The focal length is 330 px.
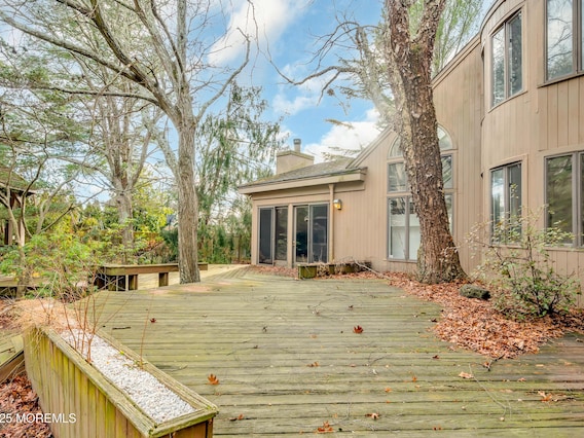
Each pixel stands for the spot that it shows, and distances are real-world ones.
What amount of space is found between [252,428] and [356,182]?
312 inches

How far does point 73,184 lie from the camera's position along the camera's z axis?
9.18 m

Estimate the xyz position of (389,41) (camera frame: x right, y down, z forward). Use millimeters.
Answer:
(1967, -3579, 6609)

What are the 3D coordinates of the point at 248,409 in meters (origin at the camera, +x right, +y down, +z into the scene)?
(-0.27, 1.20, 2.09)

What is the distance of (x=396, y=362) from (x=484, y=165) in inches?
213

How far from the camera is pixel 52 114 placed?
8460 millimetres

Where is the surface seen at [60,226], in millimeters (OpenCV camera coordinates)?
(-6436, 215, 9465)

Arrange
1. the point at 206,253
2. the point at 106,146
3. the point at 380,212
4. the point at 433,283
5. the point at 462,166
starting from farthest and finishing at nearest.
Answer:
the point at 206,253
the point at 106,146
the point at 380,212
the point at 462,166
the point at 433,283

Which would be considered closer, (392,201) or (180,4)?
(180,4)

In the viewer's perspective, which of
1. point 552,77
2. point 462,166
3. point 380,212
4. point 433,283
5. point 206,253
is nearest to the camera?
point 552,77

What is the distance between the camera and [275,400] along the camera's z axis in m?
2.20

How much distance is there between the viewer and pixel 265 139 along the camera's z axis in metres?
16.0

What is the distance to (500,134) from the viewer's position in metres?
5.95

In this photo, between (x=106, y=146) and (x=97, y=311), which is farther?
(x=106, y=146)

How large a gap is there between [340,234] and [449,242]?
3.71 meters

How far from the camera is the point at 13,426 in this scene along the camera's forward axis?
9.82 ft

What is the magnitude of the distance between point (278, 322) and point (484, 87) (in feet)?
21.2

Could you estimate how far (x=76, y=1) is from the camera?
21.4 ft

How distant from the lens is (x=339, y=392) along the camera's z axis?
2.30m

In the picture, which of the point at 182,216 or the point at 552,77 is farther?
the point at 182,216

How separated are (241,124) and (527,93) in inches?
493

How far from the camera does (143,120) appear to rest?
416 inches

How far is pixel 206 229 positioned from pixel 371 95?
8807 millimetres
